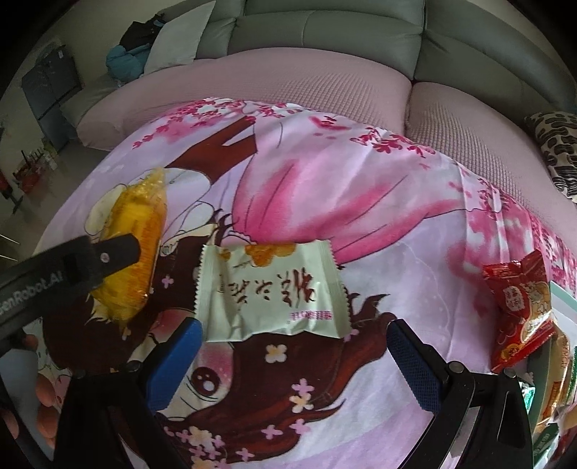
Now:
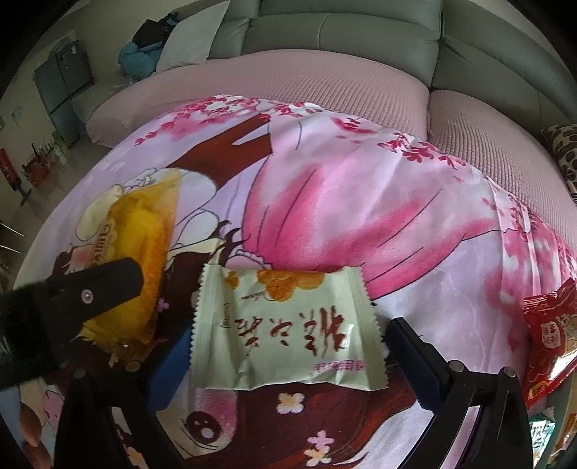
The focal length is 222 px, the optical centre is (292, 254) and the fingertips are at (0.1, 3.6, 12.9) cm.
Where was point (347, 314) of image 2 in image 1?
[315, 274]
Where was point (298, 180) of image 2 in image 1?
[278, 173]
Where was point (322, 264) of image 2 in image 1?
[298, 239]
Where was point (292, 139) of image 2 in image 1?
[274, 138]
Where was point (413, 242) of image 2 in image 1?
[377, 220]
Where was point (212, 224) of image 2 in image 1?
[208, 212]
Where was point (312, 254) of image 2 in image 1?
[289, 232]
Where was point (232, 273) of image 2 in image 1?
[225, 250]
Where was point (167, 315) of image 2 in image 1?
[172, 288]
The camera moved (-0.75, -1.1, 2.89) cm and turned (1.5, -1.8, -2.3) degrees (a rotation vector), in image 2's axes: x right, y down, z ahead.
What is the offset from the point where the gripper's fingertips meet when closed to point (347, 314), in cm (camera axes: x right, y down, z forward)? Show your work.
Match in image 1: (315, 274)
Lens distortion: small
Corrected for the turn = (315, 274) rotated by (-1.5, 1.8, 2.3) degrees = (321, 281)
Parallax in y = 281 - 314 = -33 px
Pixels from centre = 281 - 254 = 27 px
Depth = (focal length * move down - pixels from centre * move ahead) / parallax = (222 * (-1.1) - 27 * 2.89) / (-33) = (-244.2 - 78.03) / (-33) = -322.23 / (-33) = 9.8 cm
Right of the camera = (x - centre x) * depth / focal length = (347 - 292) * 9.8 / 222 = 2.4 cm
Down from the camera = (y - centre y) * depth / focal length = (314 - 254) * 9.8 / 222 = 2.6 cm
From the fingertips = (right, down, depth) - fingertips = (2.4, 2.6, 9.8) - (0.1, 3.6, 12.9) = (2.3, -1.0, -3.1) cm
Would closing now pinch that exact spot? maybe
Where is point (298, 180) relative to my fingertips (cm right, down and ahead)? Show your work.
Match in image 1: (278, 173)
Lens distortion: small
Corrected for the turn = (278, 173) rotated by (-1.5, 1.8, 2.3) degrees = (288, 179)
Parallax in x = 288 - 298 = -10 px
Pixels from centre = 288 - 292 = -4 px
Depth = (focal length * move right - pixels from centre * move ahead) / parallax = (222 * (-0.75) - (-4) * 2.89) / (-10) = (-166.5 - (-11.56)) / (-10) = -154.94 / (-10) = 15.5 cm
Right of the camera ≈ 0.4 cm
Down from the camera ≈ -5.3 cm
From the fingertips = (right, down, depth) - fingertips = (0.4, -5.3, 15.5) - (0.1, 3.6, 12.9) = (0.3, -8.9, 2.6) cm
Would closing now pinch that exact spot? no
